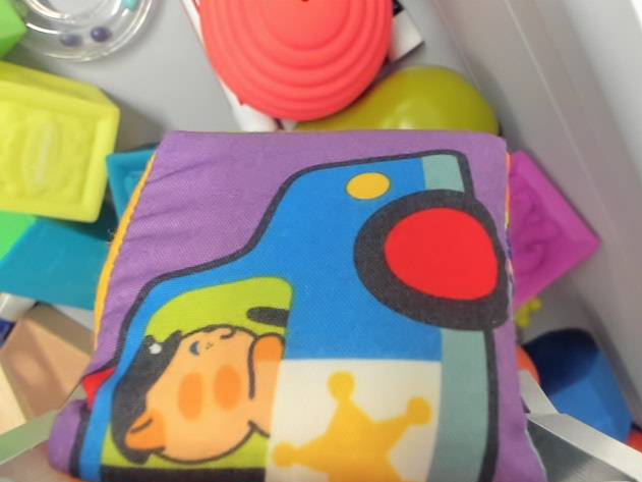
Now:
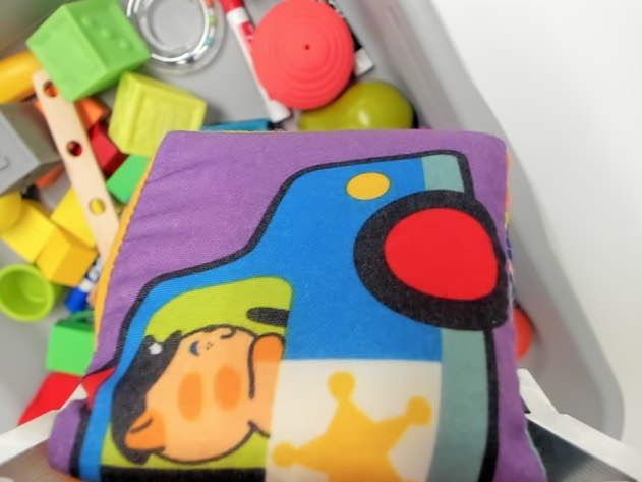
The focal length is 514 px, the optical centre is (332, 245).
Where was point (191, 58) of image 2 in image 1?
[103, 31]
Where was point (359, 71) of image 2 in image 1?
[399, 53]
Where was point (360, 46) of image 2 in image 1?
[401, 8]
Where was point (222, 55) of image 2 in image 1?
[156, 27]
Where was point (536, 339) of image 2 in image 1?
out of view
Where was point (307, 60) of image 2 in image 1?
[304, 25]
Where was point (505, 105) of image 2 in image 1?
out of view
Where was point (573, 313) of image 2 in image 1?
out of view
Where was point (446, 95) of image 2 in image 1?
[596, 90]
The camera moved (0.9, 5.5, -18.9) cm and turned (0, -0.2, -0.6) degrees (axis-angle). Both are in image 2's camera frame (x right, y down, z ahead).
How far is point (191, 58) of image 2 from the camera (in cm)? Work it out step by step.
Match in image 1: (103, 31)
Lens distortion: small
Without the rotation = (103, 31) rotated by (0, 0.2, 0.6) degrees = (107, 29)
Parallax in x = 107 − 191 = -84 px
Pixels from centre = 107 − 332 = -225 px
Depth = (focal length × move right − pixels from centre × move ahead) / parallax = (514 × 0.9 − (-225) × (-18.9)) / (-84) = (462.6 − 4252.5) / (-84) = -3789.9 / (-84) = 45.1 cm
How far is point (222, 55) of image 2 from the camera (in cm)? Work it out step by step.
Match in image 1: (156, 27)
Lens distortion: small
Without the rotation = (156, 27) rotated by (0, 0.2, 0.6) degrees = (160, 25)
Parallax in x = 160 − 222 = -62 px
Pixels from centre = 160 − 332 = -172 px
Depth = (focal length × move right − pixels from centre × move ahead) / parallax = (514 × 0.9 − (-172) × (-18.9)) / (-62) = (462.6 − 3250.8) / (-62) = -2788.2 / (-62) = 45.0 cm
